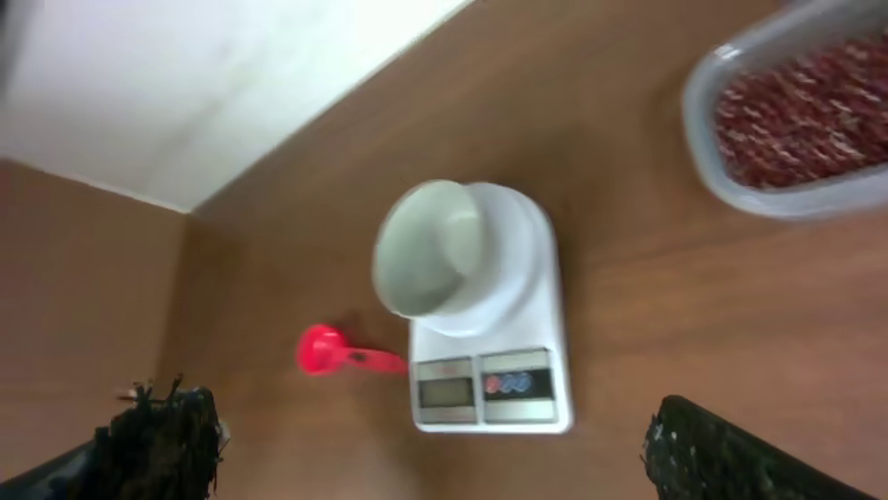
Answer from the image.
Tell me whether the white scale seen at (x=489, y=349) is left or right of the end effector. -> right
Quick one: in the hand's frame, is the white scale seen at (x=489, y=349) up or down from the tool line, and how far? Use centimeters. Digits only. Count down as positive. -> 16.5
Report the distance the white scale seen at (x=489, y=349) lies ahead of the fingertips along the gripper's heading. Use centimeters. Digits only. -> 24.2
